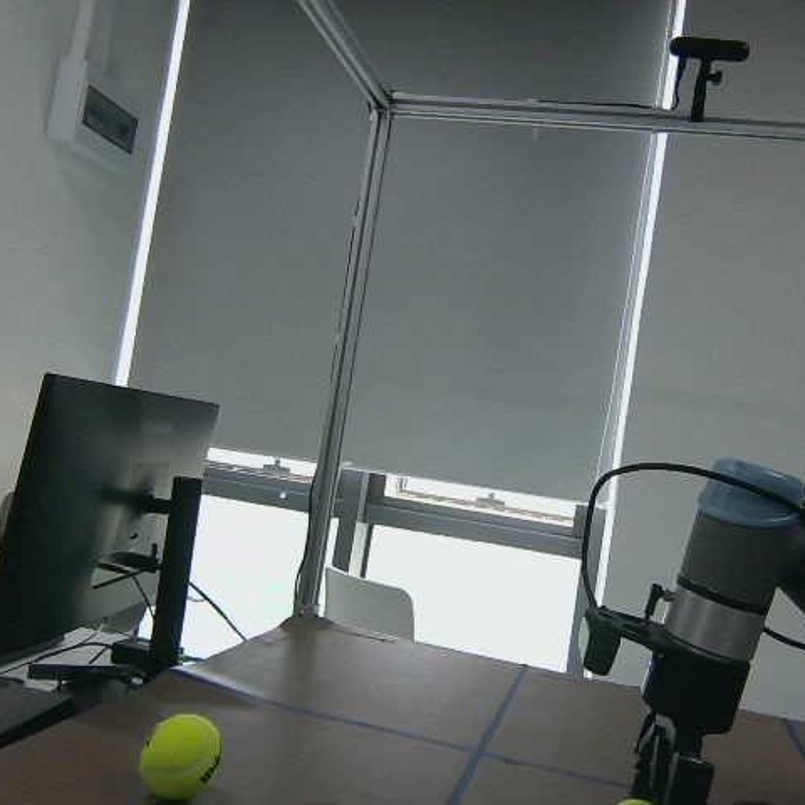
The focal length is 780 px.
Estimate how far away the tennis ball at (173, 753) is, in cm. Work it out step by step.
True size ≈ 6.2 cm
Opposite edges: (147, 740), (213, 773)
Apparent size = √((213 − 147)² + (773 − 740)²) = 74 px
Depth = focal length × true size / apparent size = 780 × 6.2 / 74 = 65.4 cm
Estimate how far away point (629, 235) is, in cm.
252.7
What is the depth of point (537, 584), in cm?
268.2
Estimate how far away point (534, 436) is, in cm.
254.5
